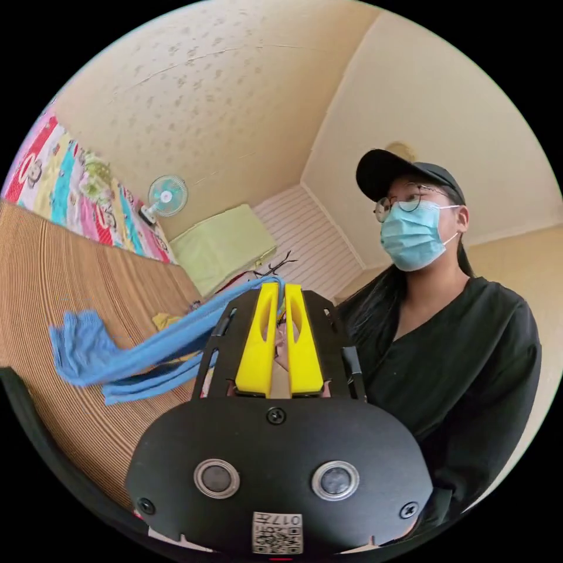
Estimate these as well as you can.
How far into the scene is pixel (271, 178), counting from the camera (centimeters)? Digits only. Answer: 254.2
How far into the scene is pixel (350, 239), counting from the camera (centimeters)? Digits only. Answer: 341.3
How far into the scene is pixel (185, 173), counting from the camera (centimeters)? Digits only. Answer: 135.7
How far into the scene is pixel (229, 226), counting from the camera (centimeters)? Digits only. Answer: 258.1
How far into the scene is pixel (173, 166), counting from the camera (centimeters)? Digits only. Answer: 116.4
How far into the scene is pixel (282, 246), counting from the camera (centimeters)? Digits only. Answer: 320.3
